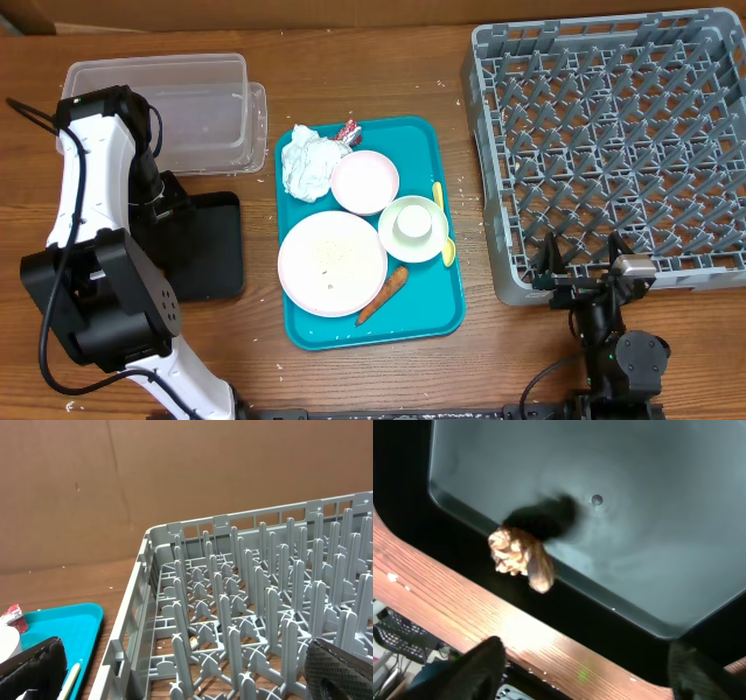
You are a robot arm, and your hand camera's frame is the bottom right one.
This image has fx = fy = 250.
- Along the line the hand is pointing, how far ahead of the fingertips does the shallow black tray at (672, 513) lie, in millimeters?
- around 92mm
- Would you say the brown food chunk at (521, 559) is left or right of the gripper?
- left
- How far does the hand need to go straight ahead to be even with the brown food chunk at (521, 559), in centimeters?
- around 8.7cm
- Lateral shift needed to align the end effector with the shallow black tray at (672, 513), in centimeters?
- right 5.6cm
